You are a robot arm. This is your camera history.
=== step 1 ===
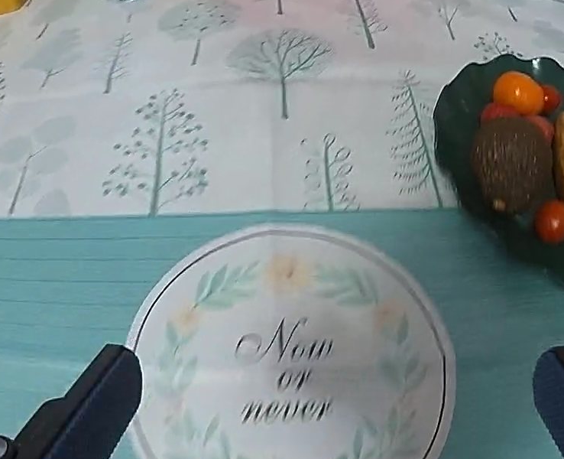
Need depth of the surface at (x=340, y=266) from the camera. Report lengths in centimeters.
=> 30.9
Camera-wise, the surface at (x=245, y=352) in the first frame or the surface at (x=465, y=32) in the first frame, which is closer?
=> surface at (x=245, y=352) in the first frame
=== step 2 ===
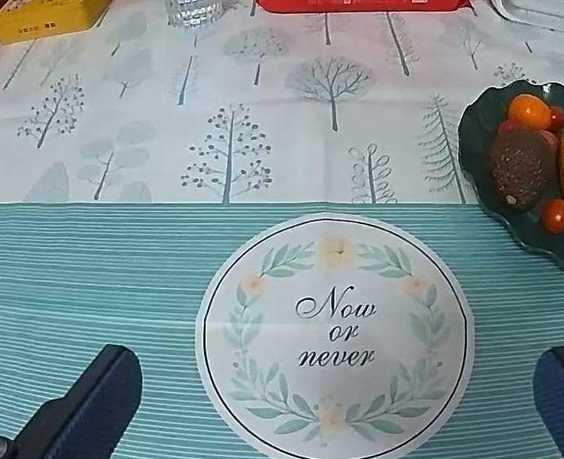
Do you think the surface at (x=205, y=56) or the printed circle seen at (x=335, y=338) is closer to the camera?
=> printed circle seen at (x=335, y=338)
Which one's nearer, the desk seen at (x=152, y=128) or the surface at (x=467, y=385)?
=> surface at (x=467, y=385)
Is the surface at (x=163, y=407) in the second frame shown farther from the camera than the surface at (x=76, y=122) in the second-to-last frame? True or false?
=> False.
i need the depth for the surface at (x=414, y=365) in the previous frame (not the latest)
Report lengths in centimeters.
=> 27.2
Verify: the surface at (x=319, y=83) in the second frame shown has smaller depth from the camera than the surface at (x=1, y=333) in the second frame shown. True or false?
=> False.
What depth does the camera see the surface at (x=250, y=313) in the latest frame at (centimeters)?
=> 34.8
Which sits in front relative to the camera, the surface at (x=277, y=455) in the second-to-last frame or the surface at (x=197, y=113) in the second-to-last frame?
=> surface at (x=277, y=455) in the second-to-last frame
